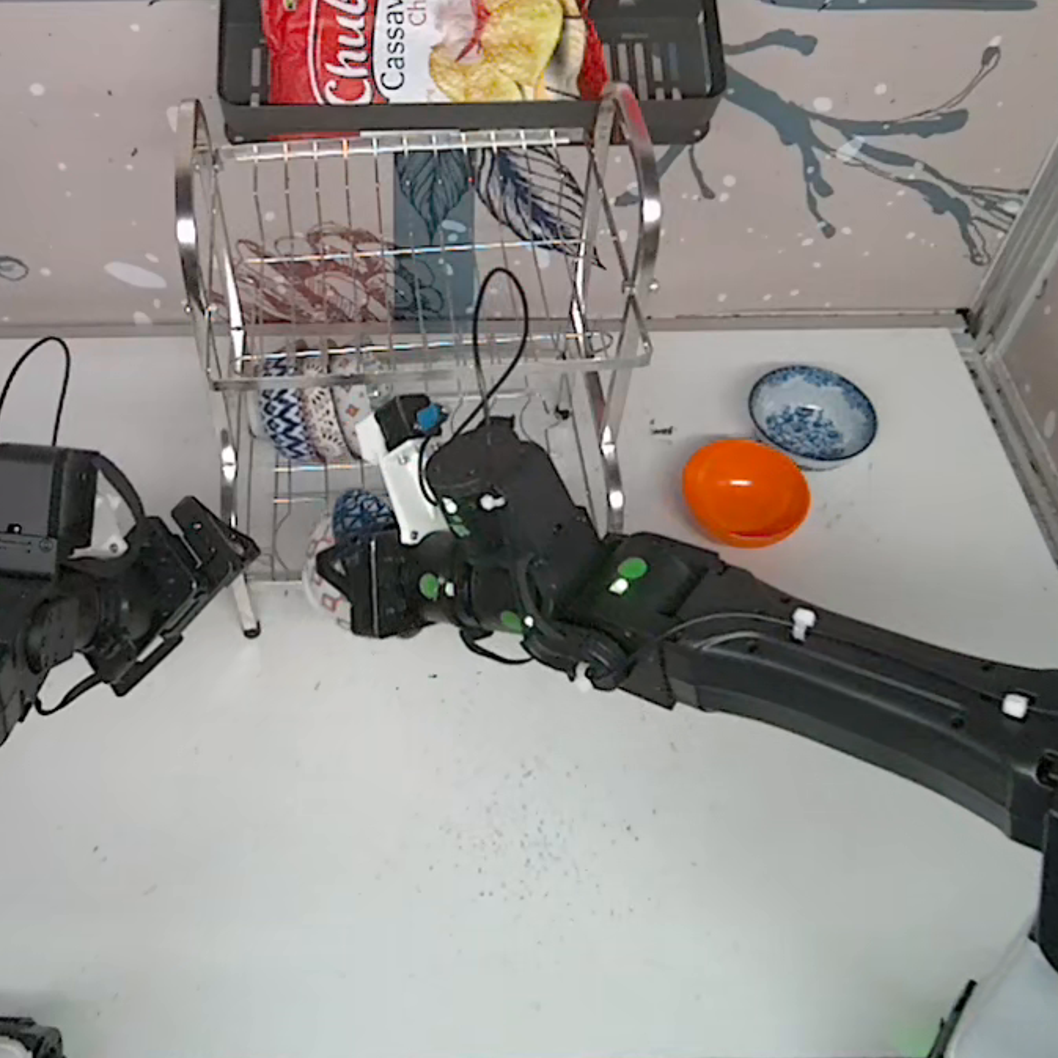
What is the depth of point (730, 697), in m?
0.57
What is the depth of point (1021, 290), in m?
1.24
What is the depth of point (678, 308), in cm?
129.3
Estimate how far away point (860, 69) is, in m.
1.07
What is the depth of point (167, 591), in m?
0.74
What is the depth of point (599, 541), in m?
0.65
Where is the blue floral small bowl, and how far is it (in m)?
(818, 414), 1.145 m
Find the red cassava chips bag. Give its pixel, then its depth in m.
(357, 14), 0.908 m
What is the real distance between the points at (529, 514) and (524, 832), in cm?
38.9
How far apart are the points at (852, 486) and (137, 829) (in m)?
0.73
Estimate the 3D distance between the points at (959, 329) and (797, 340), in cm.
18.6
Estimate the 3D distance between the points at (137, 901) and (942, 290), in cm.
103.1
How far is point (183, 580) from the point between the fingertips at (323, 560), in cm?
10.6
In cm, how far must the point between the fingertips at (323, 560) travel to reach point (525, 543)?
22.1
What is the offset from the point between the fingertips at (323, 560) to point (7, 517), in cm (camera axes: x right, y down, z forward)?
-17.1, -4.2, -15.1
